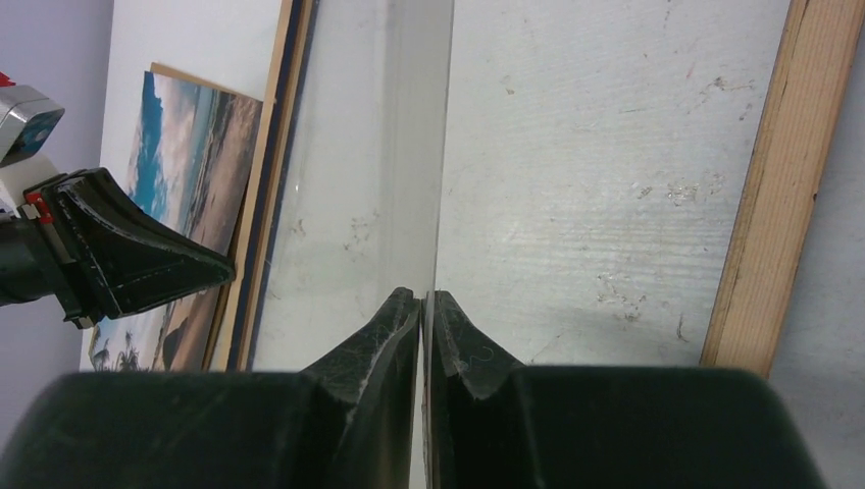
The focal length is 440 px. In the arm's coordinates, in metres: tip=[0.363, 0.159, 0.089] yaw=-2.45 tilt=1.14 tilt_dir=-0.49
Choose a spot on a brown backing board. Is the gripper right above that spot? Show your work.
Brown backing board: pixel (749, 277)
Going straight down, the gripper lands at: (529, 298)
Gap right in the image ≈ 0.088 m
Gap up in the image ≈ 0.006 m
Image right, in the arm's axes = (cos(yaw), sin(yaw)) = (cos(-2.45), sin(-2.45)) = (-0.770, -0.638)
Image up, in the arm's axes = (-sin(yaw), cos(yaw)) = (0.638, -0.770)
Move = gap right · image right + gap up · image up = 0.088 · (-0.770, -0.638) + 0.006 · (0.638, -0.770) = (-0.064, -0.061) m
Goal = tip + move = (0.363, 0.159) + (-0.064, -0.061) = (0.299, 0.098) m
Distance to move = √((-0.064)² + (-0.061)²) = 0.088 m
Lined up (within 0.02 m)? 0.088 ≥ 0.02, so no
